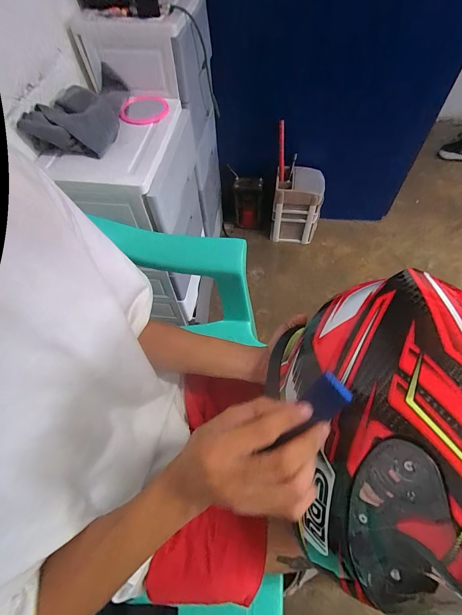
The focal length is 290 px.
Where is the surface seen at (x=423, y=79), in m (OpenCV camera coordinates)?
(0.698, -0.825, 1.059)

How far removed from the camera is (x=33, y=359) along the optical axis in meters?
0.268

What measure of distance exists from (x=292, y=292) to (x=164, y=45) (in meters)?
0.904

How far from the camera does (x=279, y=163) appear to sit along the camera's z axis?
1.232 m

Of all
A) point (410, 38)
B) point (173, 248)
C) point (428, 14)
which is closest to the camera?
point (173, 248)

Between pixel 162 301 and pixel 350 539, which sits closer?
pixel 350 539

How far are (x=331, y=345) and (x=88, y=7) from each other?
929mm

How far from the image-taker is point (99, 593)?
0.285 metres

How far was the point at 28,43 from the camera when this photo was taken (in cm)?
59.1

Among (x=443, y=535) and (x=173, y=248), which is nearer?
(x=443, y=535)

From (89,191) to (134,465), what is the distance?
0.517 metres

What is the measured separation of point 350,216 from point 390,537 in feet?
5.417

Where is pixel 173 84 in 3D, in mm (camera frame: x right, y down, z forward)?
(-143, -561, 734)

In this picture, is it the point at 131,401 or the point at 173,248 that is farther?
the point at 173,248

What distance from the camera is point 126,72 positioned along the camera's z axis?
71.2 centimetres

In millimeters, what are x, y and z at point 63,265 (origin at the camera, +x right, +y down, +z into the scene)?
(-171, -43, 298)

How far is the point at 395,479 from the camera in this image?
0.729ft

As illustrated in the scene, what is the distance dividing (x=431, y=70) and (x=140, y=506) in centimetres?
149.8

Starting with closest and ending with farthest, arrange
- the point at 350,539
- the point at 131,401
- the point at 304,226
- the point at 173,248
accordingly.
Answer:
1. the point at 350,539
2. the point at 131,401
3. the point at 173,248
4. the point at 304,226

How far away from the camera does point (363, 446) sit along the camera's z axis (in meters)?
0.236

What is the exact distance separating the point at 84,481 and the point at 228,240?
0.454 metres

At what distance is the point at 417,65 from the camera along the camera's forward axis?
102.2cm

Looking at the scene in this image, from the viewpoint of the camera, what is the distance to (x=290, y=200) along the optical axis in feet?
3.966
